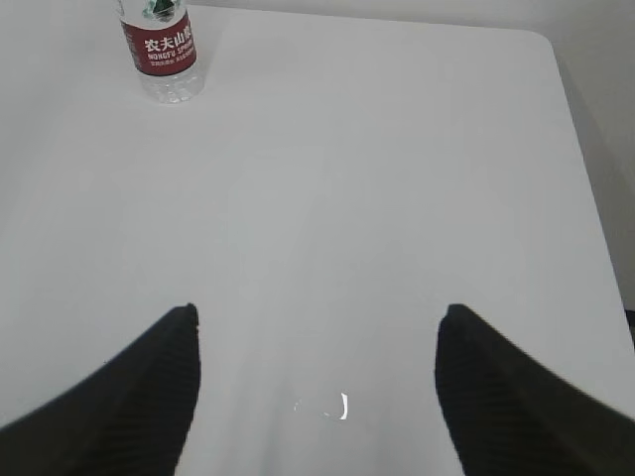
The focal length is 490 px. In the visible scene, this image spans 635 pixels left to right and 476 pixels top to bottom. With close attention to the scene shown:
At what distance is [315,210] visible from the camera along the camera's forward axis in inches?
16.81

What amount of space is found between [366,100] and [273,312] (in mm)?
263

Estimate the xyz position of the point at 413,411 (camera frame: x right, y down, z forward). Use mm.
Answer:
(62, 127, 325)

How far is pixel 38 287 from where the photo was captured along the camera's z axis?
379 millimetres

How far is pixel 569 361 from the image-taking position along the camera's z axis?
0.345 m

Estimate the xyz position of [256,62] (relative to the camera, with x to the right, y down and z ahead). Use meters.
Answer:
(-0.072, -0.181, 0.561)

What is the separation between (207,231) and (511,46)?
0.420 metres

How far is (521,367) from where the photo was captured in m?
0.089

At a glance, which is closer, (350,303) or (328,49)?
(350,303)

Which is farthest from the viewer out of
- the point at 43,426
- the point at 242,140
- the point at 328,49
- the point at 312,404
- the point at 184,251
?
the point at 328,49

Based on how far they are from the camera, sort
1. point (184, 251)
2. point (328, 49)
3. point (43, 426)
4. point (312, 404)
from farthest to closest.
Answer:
point (328, 49), point (184, 251), point (312, 404), point (43, 426)

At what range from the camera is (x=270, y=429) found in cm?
31.7

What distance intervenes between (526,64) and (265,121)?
0.996ft

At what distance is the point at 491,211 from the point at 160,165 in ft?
1.001

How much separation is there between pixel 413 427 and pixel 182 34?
1.299ft

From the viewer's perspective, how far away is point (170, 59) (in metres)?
0.474

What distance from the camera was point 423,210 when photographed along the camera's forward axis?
1.402ft

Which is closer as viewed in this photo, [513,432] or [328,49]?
[513,432]

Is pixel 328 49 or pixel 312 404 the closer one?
pixel 312 404

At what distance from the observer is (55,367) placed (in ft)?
1.117

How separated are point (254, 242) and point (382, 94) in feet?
0.755

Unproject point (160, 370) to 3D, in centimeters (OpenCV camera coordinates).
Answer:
(-3.0, 2.9, 9.4)

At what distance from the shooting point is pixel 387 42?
23.08 inches
